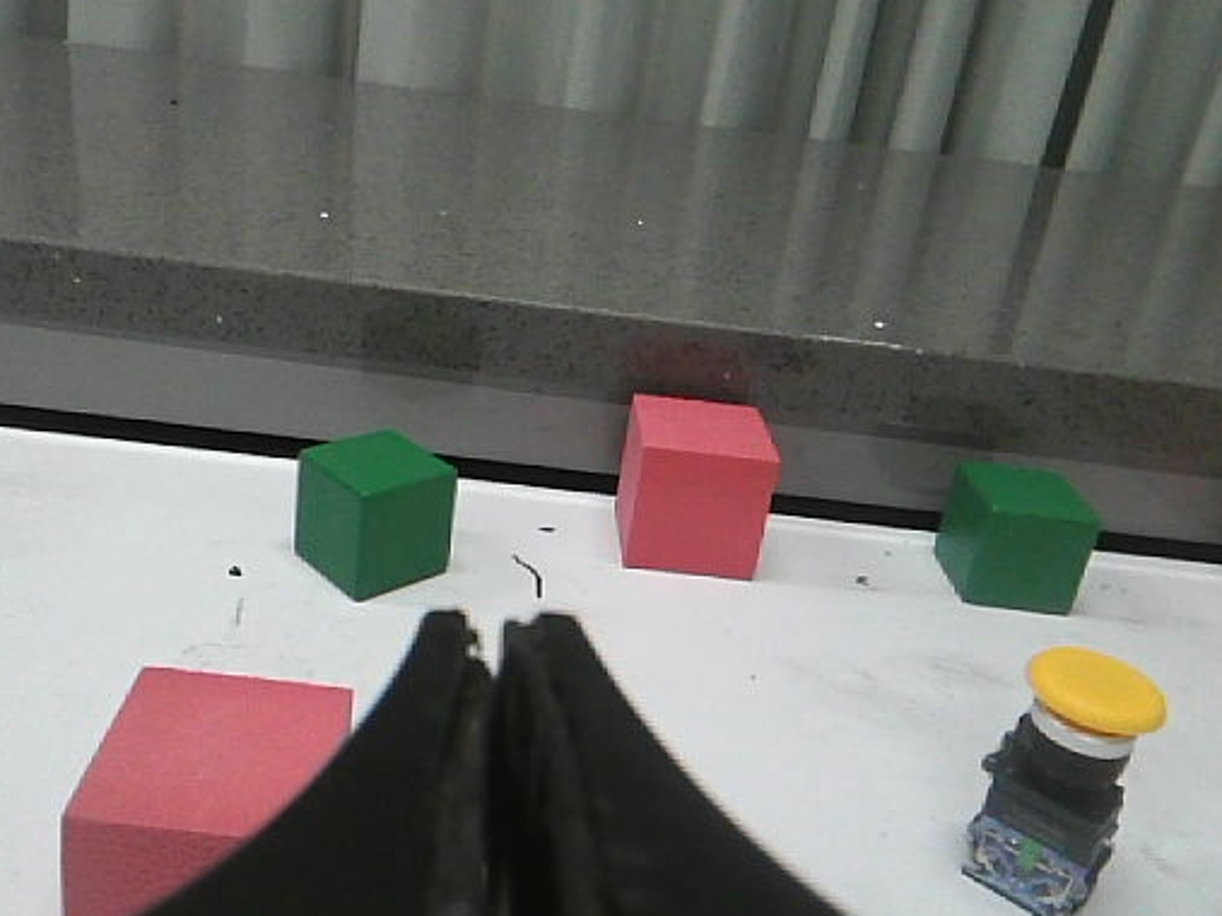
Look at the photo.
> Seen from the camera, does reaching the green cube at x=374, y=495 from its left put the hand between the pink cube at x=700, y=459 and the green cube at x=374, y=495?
no
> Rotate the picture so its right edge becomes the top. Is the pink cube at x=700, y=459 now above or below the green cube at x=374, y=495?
above
